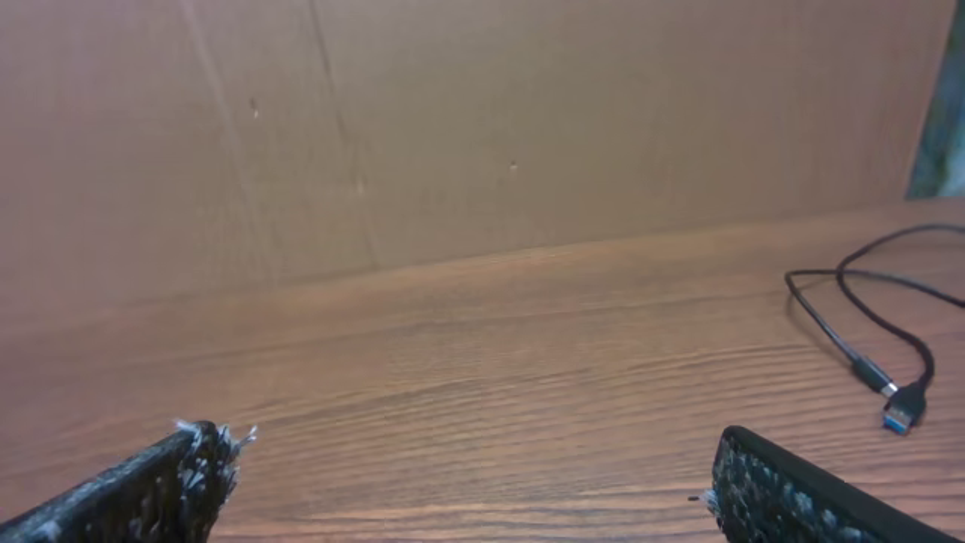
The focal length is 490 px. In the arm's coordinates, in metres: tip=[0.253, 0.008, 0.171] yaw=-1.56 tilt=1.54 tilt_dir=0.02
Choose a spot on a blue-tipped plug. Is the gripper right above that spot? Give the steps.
Blue-tipped plug: at (902, 406)
Going straight down, the gripper lands: below the image
Error right in the image ≈ 0.240 m
Error up in the image ≈ 0.165 m
Image right, in the arm's axes = (cos(yaw), sin(yaw)) = (cos(-1.56), sin(-1.56)) = (0.011, -1.000)
Image up, in the arm's axes = (-sin(yaw), cos(yaw)) = (1.000, 0.011)
Move = error right * image right + error up * image up = 0.240 * (0.011, -1.000) + 0.165 * (1.000, 0.011) = (0.168, -0.238) m
Goal = tip + move = (0.253, 0.008) + (0.168, -0.238) = (0.421, -0.230) m
Length of the move = sqrt(0.168^2 + (-0.238)^2) = 0.291 m
Lined up (within 0.02 m)? 0.291 >= 0.02, so no
